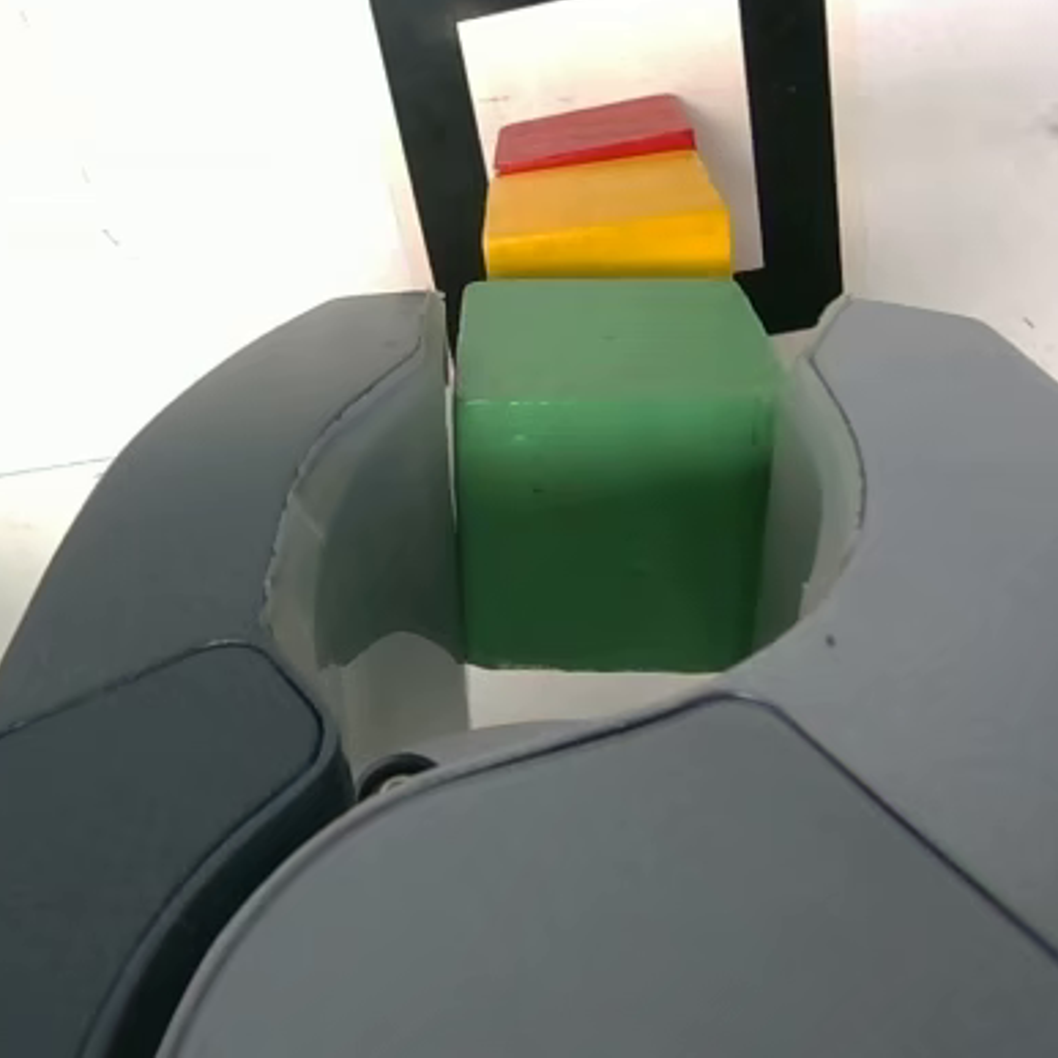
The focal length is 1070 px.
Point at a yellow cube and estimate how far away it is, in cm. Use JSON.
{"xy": [643, 217], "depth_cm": 17.8}
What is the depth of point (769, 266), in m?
0.258
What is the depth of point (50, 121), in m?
0.255
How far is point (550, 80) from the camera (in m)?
0.243
